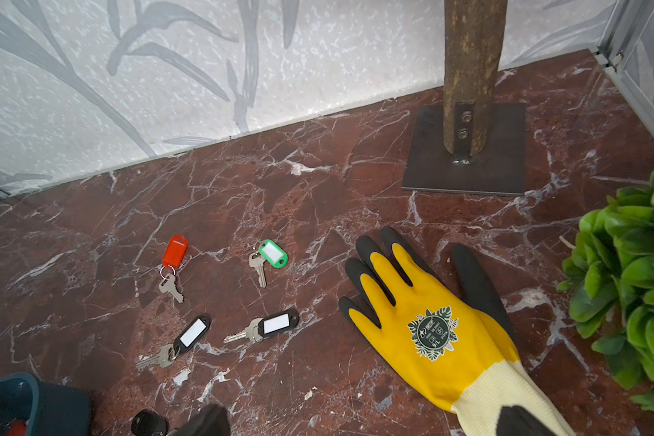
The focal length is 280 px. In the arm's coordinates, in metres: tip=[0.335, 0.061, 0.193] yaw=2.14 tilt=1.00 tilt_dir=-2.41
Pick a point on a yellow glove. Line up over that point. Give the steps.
Yellow glove: at (442, 342)
Going straight down, the gripper lands at: (414, 423)
Offset right in the image ≈ 0.032 m
Offset up in the image ≈ 0.059 m
Image right, in the arm's axes = (cos(yaw), sin(yaw)) = (cos(2.14), sin(2.14)) = (-0.539, 0.842)
Image up, in the arm's axes = (-sin(yaw), cos(yaw)) = (-0.842, -0.539)
Move = offset right · image right + offset up · image up = 0.032 · (-0.539, 0.842) + 0.059 · (-0.842, -0.539) = (-0.067, -0.005) m
Goal = tip + move = (0.335, 0.061) + (-0.067, -0.005) = (0.268, 0.056) m
Distance to move = √((-0.067)² + (-0.005)²) = 0.067 m
Lined up before moving (within 0.02 m)? 0.067 ≥ 0.02, so no
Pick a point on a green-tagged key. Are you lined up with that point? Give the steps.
Green-tagged key: at (271, 251)
Going straight down, the gripper lands at: (414, 423)
Offset right in the image ≈ -0.170 m
Offset up in the image ≈ 0.183 m
Image right, in the arm's axes = (cos(yaw), sin(yaw)) = (cos(2.14), sin(2.14)) = (-0.539, 0.842)
Image up, in the arm's axes = (-sin(yaw), cos(yaw)) = (-0.842, -0.539)
Move = offset right · image right + offset up · image up = -0.170 · (-0.539, 0.842) + 0.183 · (-0.842, -0.539) = (-0.062, -0.242) m
Goal = tip + move = (0.335, 0.061) + (-0.062, -0.242) = (0.273, -0.181) m
Distance to move = √((-0.062)² + (-0.242)²) = 0.250 m
Lined up (within 0.02 m)? 0.250 ≥ 0.02, so no
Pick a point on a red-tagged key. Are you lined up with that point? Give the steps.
Red-tagged key: at (178, 244)
Going straight down, the gripper lands at: (414, 423)
Offset right in the image ≈ -0.313 m
Offset up in the image ≈ 0.205 m
Image right, in the arm's axes = (cos(yaw), sin(yaw)) = (cos(2.14), sin(2.14)) = (-0.539, 0.842)
Image up, in the arm's axes = (-sin(yaw), cos(yaw)) = (-0.842, -0.539)
Move = offset right · image right + offset up · image up = -0.313 · (-0.539, 0.842) + 0.205 · (-0.842, -0.539) = (-0.004, -0.374) m
Goal = tip + move = (0.335, 0.061) + (-0.004, -0.374) = (0.331, -0.313) m
Distance to move = √((-0.004)² + (-0.374)²) = 0.374 m
Lined up (within 0.02 m)? 0.374 ≥ 0.02, so no
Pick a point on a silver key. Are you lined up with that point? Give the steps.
Silver key: at (167, 286)
Going straight down, the gripper lands at: (414, 423)
Offset right in the image ≈ -0.320 m
Offset up in the image ≈ 0.150 m
Image right, in the arm's axes = (cos(yaw), sin(yaw)) = (cos(2.14), sin(2.14)) = (-0.539, 0.842)
Image up, in the arm's axes = (-sin(yaw), cos(yaw)) = (-0.842, -0.539)
Move = offset right · image right + offset up · image up = -0.320 · (-0.539, 0.842) + 0.150 · (-0.842, -0.539) = (0.046, -0.350) m
Goal = tip + move = (0.335, 0.061) + (0.046, -0.350) = (0.381, -0.289) m
Distance to move = √(0.046² + (-0.350)²) = 0.353 m
Lined up (within 0.02 m)? 0.353 ≥ 0.02, so no
